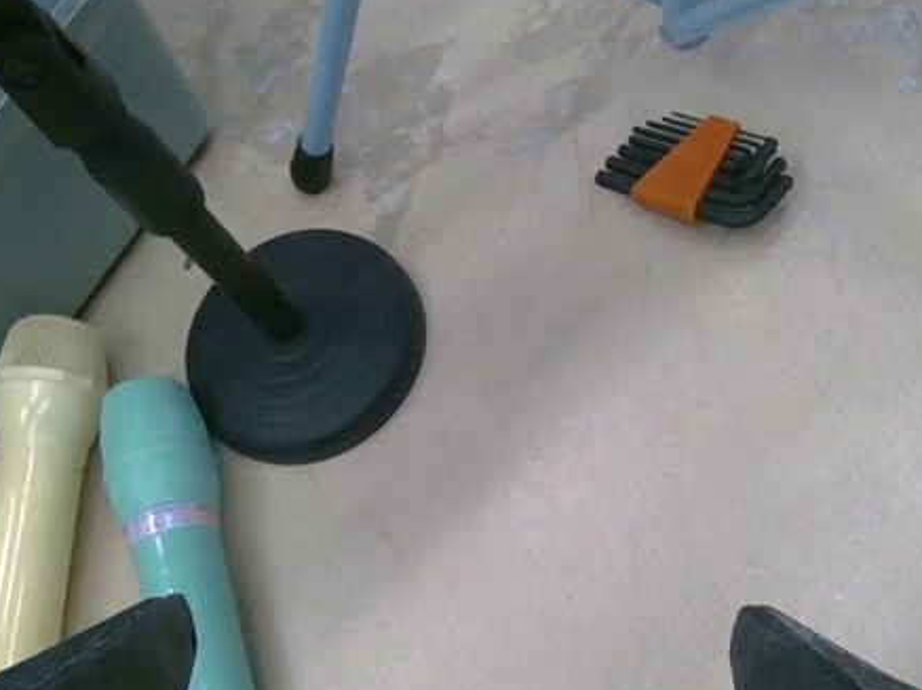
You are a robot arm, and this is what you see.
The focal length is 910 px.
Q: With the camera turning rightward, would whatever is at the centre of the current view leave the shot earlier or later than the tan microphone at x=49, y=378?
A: Later.
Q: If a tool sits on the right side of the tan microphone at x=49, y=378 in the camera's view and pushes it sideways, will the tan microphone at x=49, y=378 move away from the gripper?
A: Yes.
